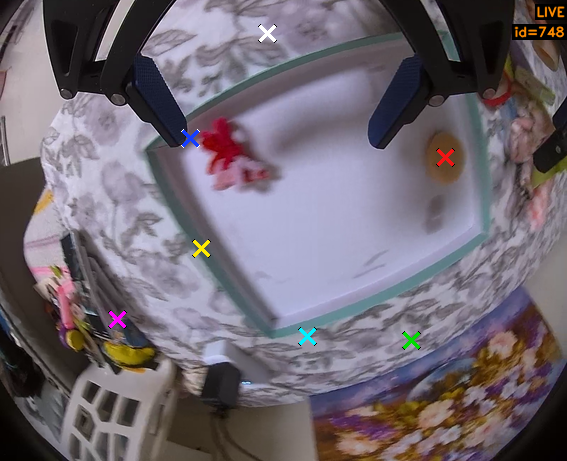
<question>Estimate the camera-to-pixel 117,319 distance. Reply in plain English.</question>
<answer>Relative to the camera, pixel 117,319 sits at a depth of 0.257 m.</answer>
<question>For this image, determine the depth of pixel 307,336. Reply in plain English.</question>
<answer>Seen from the camera, pixel 307,336 lies at a depth of 0.253 m.</answer>
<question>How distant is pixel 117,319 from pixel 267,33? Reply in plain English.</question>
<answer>The vector from pixel 267,33 to pixel 117,319 has a length of 0.437 m.</answer>
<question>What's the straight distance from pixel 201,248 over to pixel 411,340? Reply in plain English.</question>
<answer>A straight line from pixel 201,248 to pixel 411,340 would be 0.354 m long.</answer>
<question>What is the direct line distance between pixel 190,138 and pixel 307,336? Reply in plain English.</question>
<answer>The vector from pixel 190,138 to pixel 307,336 has a length of 0.268 m.</answer>
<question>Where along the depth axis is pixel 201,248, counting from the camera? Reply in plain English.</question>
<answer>Looking through the camera, pixel 201,248 is about 0.180 m away.</answer>
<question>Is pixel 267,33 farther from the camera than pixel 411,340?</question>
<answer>Nope</answer>
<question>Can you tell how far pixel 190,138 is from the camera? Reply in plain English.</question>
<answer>The distance from the camera to pixel 190,138 is 0.165 m.</answer>
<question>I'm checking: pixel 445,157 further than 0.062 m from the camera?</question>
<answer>Yep</answer>
